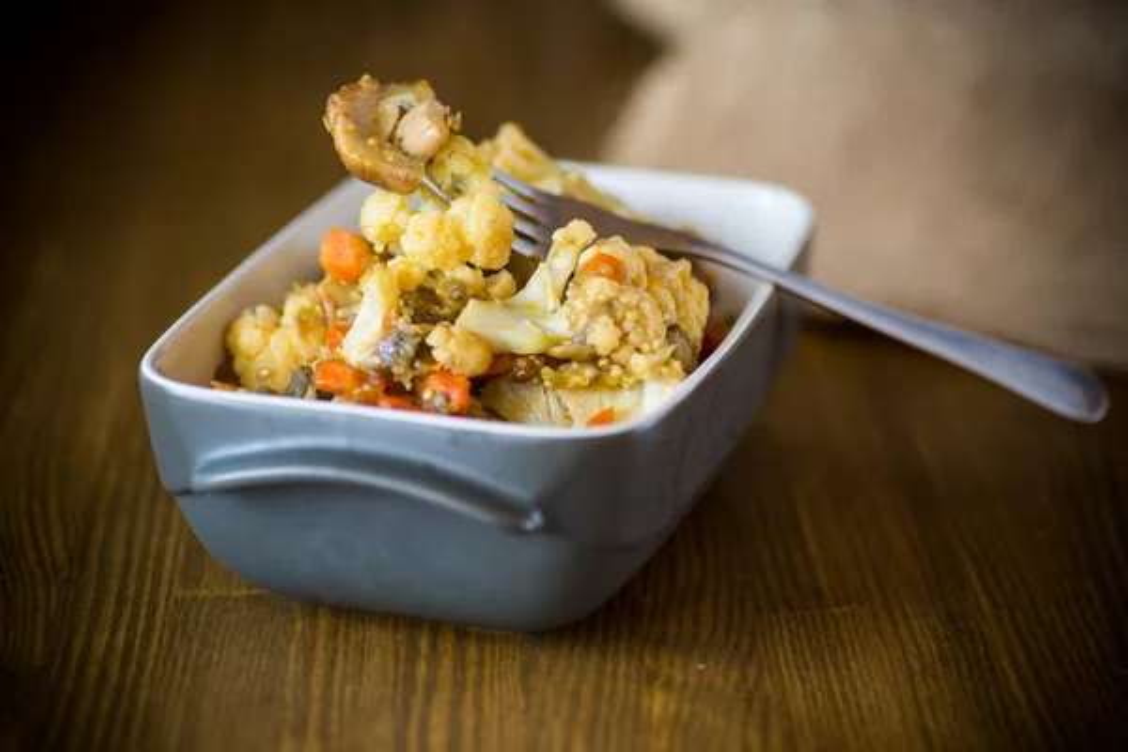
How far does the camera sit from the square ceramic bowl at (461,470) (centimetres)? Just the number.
44
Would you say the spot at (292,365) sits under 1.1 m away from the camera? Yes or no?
Yes.
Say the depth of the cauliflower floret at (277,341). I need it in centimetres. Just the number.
49
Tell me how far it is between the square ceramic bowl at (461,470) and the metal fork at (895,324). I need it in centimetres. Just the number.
13
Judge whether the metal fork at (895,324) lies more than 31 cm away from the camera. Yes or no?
Yes.
